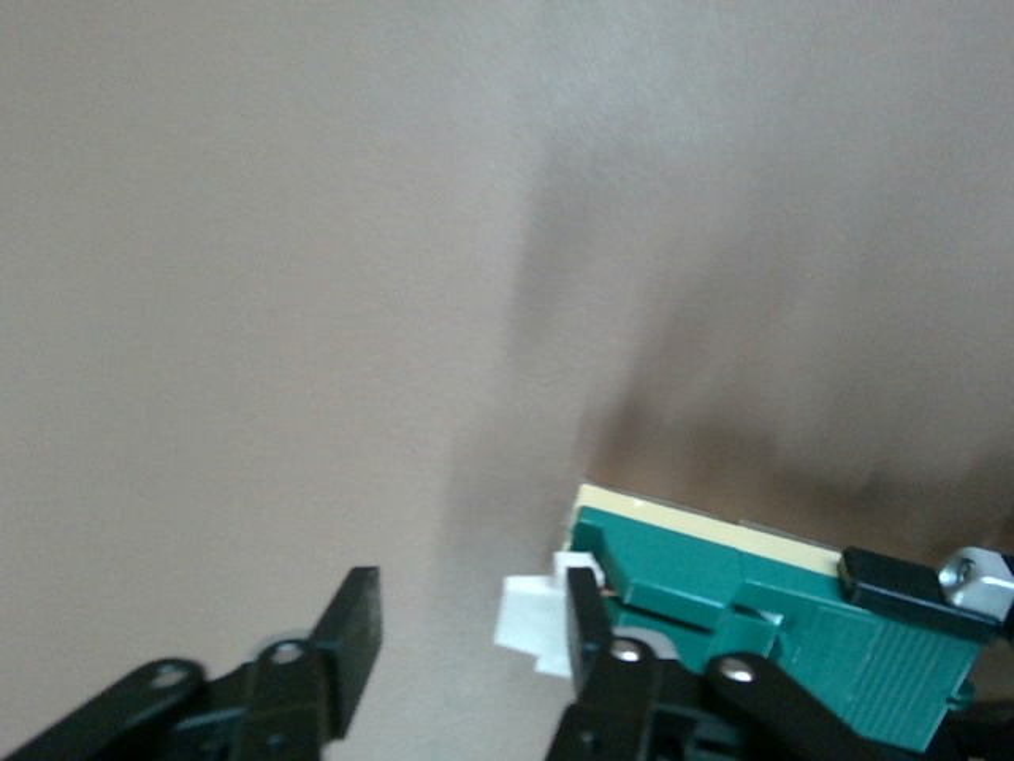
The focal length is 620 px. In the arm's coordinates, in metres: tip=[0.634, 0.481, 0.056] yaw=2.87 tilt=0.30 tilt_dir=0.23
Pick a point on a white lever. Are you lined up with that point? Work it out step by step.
White lever: at (531, 615)
Going straight down, the gripper lands at: (521, 509)
Offset right in the picture: about 0.015 m
Offset up in the picture: about -0.006 m
Picture right, in the arm's axes = (cos(yaw), sin(yaw)) = (cos(2.87), sin(2.87)) = (-0.963, 0.268)
Picture up, in the arm's axes = (-sin(yaw), cos(yaw)) = (-0.268, -0.963)
Move = offset right * picture right + offset up * picture up = 0.015 * (-0.963, 0.268) + (-0.006) * (-0.268, -0.963) = (-0.013, 0.010) m
New position = tip + move = (0.634, 0.481) + (-0.013, 0.010) = (0.621, 0.491) m
Distance to move = sqrt((-0.013)^2 + 0.010^2) = 0.016 m
Lined up (within 0.02 m)? 0.016 < 0.02, so yes
